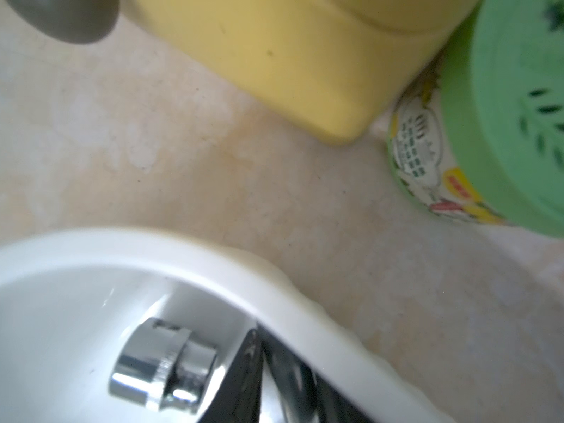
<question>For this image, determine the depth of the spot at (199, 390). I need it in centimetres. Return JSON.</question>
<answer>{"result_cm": 8.7}</answer>
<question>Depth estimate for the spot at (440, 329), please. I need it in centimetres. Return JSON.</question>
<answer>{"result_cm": 9.8}</answer>
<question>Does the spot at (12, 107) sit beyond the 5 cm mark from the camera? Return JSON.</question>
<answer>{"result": true}</answer>
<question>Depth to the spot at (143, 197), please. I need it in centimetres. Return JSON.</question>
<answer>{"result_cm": 9.9}</answer>
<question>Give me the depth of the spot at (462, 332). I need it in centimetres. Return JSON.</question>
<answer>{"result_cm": 9.8}</answer>
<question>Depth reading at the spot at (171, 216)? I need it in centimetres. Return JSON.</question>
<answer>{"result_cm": 9.9}</answer>
